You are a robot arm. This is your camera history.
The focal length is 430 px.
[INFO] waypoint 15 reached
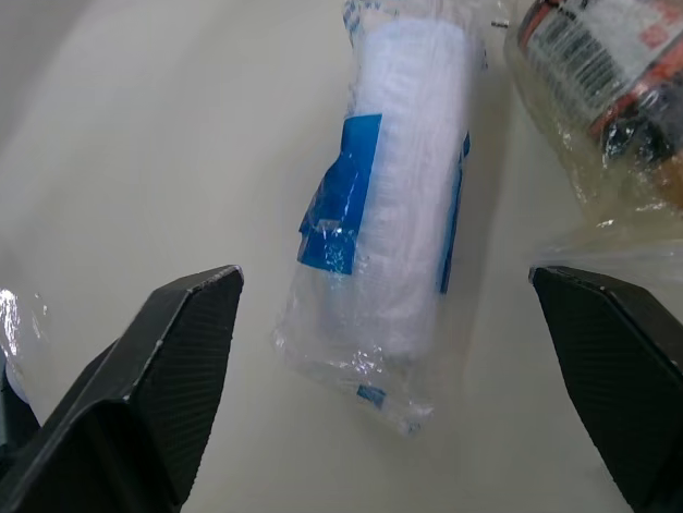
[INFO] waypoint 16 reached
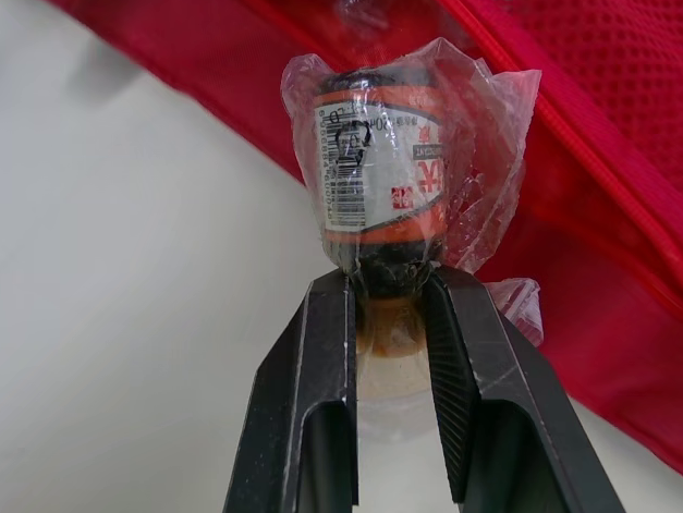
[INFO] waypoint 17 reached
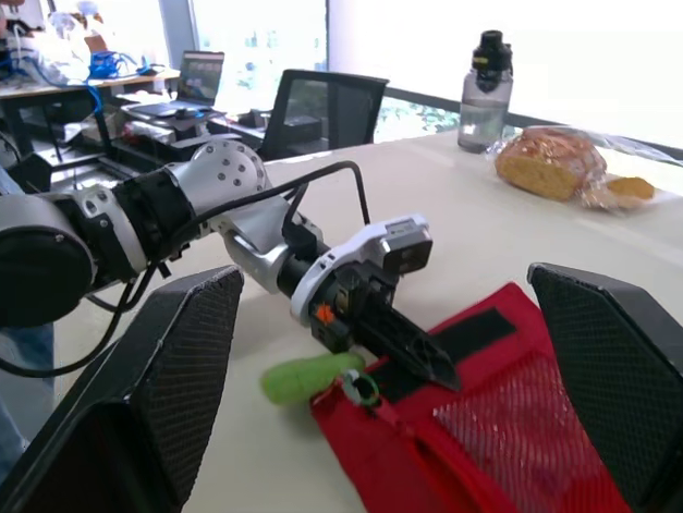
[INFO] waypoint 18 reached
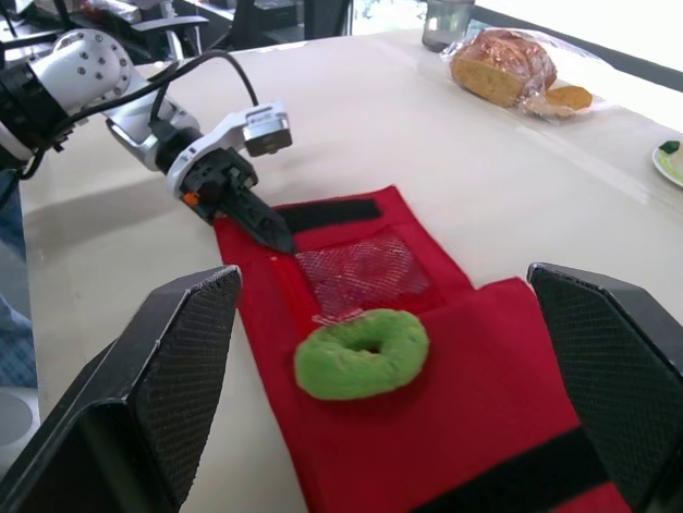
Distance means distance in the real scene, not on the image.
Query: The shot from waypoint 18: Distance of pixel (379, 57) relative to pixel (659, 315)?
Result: Roughly 74.2 cm.
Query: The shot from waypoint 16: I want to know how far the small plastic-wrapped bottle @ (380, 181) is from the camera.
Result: Roughly 7.6 cm.
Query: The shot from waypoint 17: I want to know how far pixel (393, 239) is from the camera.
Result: Roughly 30.2 cm.
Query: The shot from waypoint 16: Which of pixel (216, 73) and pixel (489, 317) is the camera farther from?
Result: Pixel (216, 73).
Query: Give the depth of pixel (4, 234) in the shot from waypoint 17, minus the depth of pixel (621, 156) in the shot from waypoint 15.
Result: 13.4 cm.
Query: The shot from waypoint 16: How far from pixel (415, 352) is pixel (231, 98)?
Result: Roughly 8.7 cm.
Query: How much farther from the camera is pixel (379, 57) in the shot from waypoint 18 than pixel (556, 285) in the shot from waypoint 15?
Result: 63.0 cm.
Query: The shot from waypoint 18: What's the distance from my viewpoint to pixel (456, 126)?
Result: Roughly 54.3 cm.
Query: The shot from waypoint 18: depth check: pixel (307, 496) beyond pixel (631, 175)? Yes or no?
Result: No.
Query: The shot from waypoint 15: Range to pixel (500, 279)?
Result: Roughly 10.7 cm.
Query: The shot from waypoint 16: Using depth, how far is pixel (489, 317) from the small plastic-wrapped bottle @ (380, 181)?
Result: Roughly 3.0 cm.
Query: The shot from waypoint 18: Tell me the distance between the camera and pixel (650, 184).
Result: Roughly 46.6 cm.
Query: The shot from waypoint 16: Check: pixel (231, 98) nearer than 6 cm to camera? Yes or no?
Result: No.
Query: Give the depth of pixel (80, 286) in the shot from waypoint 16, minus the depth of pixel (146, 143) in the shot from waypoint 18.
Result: -25.0 cm.
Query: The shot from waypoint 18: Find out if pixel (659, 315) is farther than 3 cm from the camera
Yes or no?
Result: Yes.
